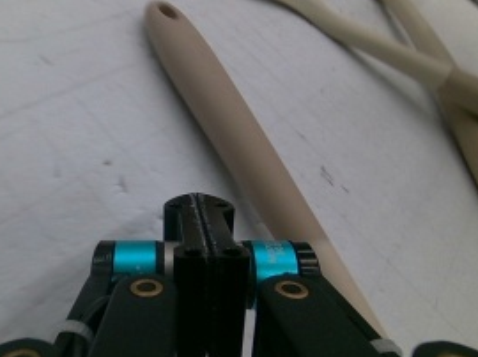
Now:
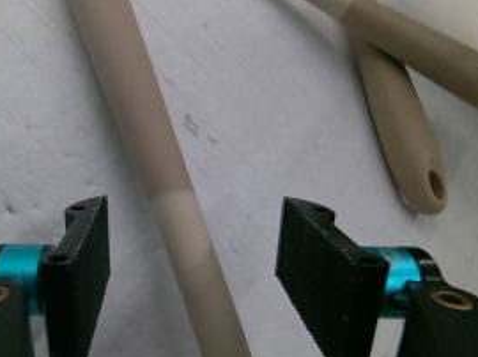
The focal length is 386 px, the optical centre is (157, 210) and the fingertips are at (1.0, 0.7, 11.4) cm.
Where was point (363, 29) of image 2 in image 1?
[459, 97]
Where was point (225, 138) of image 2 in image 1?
[356, 188]
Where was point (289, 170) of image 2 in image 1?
[412, 220]
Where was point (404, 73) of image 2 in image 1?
out of view
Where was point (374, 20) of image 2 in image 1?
[469, 89]
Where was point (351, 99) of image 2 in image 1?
[450, 158]
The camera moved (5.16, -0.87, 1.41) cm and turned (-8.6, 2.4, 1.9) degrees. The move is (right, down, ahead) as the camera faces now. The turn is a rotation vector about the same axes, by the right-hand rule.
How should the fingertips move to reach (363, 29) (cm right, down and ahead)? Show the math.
Match in image 1: (459, 97)
Lens distortion: small
Without the rotation = (459, 97) rotated by (8.6, -2.4, -1.9) degrees = (445, 25)
Parallax in x = 445 - 363 = 82 px
Pixels from centre = 445 - 157 = 288 px
Depth = (focal length · move right - pixels from centre · move ahead) / parallax = (386 · 5.16 - 288 · 1.41) / 82 = (1991.76 - 406.08) / 82 = 1585.68 / 82 = 19.3 cm
Right of the camera ≈ 10.4 cm
Down from the camera ≈ -9.2 cm
Offset = (right, down, depth) - fingertips = (10.4, -9.2, 19.3) - (1.0, 0.7, 11.4) = (9.4, -9.9, 7.9) cm
Is that point where the fingertips would close? no
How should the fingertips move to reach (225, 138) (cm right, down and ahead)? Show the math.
Match in image 1: (356, 188)
Lens distortion: small
Without the rotation = (356, 188) rotated by (8.6, -2.4, -1.9) degrees = (338, 124)
Parallax in x = 338 - 225 = 113 px
Pixels from centre = 338 - 157 = 181 px
Depth = (focal length · move right - pixels from centre · move ahead) / parallax = (386 · 5.16 - 181 · 1.41) / 113 = (1991.76 - 255.21) / 113 = 1736.55 / 113 = 15.4 cm
Right of the camera = (x - centre x) · depth / focal length = (225 - 157) · 15.4 / 386 = 2.7 cm
Down from the camera = (y - centre y) · depth / focal length = (138 - 210) · 15.4 / 386 = -2.9 cm
Offset = (right, down, depth) - fingertips = (2.7, -2.9, 15.4) - (1.0, 0.7, 11.4) = (1.7, -3.6, 4.0) cm
Is that point where the fingertips would close? no
